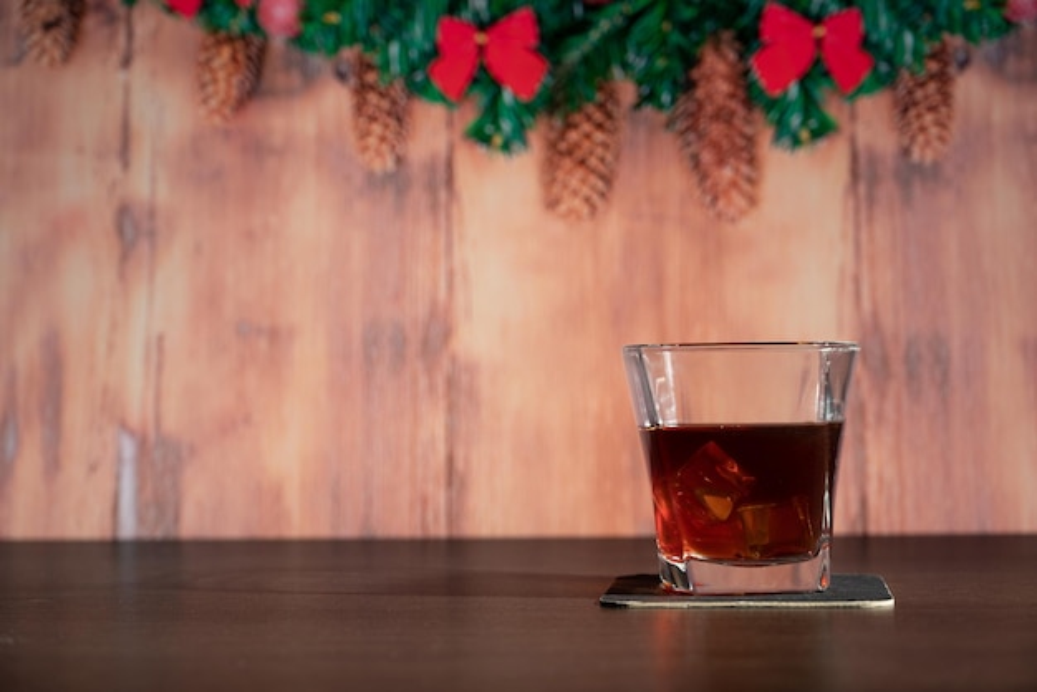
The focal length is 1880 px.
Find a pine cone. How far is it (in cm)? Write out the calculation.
Position in the image: (719, 129)
Endpoints: (713, 37), (728, 221)
Size in the image = sqrt((728 - 713)^2 + (221 - 37)^2) = 185 px
Actual size ≈ 9.6 cm
Distance from the camera = focal length * actual size / size in the image = 1880 * 9.6 / 185 = 97.6 cm
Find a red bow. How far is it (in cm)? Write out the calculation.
Position in the image: (492, 52)
Endpoints: (433, 60), (539, 53)
Size in the image = sqrt((539 - 433)^2 + (60 - 53)^2) = 106 px
Actual size ≈ 5.4 cm
Distance from the camera = focal length * actual size / size in the image = 1880 * 5.4 / 106 = 95.8 cm
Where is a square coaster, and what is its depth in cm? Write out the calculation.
Position in the image: (824, 598)
Endpoints: (602, 595), (890, 595)
Size in the image = 890 - 602 = 288 px
Actual size ≈ 10.0 cm
Distance from the camera = focal length * actual size / size in the image = 1880 * 10.0 / 288 = 65.3 cm
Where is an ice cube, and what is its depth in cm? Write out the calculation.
Position in the image: (711, 484)
Endpoints: (703, 519), (719, 446)
Size in the image = sqrt((719 - 703)^2 + (519 - 446)^2) = 75 px
Actual size ≈ 2.6 cm
Distance from the camera = focal length * actual size / size in the image = 1880 * 2.6 / 75 = 65.2 cm
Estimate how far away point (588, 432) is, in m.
0.999
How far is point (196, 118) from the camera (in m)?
1.015
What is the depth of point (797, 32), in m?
0.954
